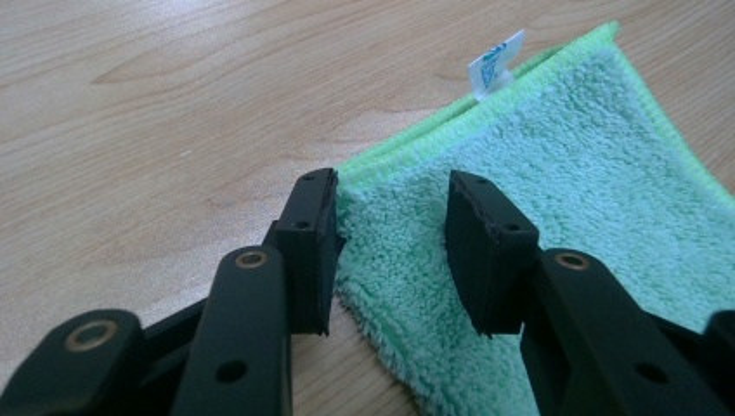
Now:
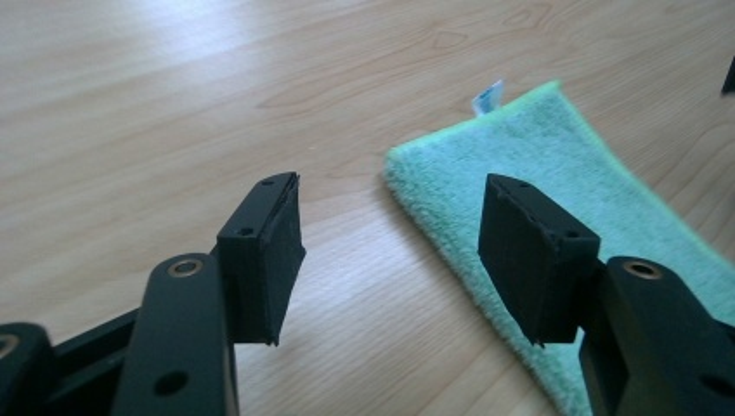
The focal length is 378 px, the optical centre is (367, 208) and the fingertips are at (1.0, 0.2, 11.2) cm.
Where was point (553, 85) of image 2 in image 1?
[607, 34]
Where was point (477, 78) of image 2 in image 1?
[470, 20]
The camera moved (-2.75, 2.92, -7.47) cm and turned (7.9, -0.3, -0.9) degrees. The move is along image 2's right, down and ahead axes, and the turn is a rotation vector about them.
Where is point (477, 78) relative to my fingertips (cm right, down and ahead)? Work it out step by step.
Same point in image 1: (470, 20)
Lens distortion: small
Corrected for the turn = (470, 20) rotated by (-7.9, 0.3, 0.9) degrees = (469, 83)
Parallax in x = 469 - 477 = -8 px, too small to triangulate
Estimated depth ~ 24.0 cm
Right of the camera = (x - centre x) * depth / focal length = (477 - 367) * 24.0 / 378 = 7.0 cm
Down from the camera = (y - centre y) * depth / focal length = (78 - 208) * 24.0 / 378 = -8.3 cm
From the fingertips = (right, down, depth) - fingertips = (7.0, -8.3, 24.0) - (1.0, 0.2, 11.2) = (6.0, -8.5, 12.8) cm
Between the fingers? no
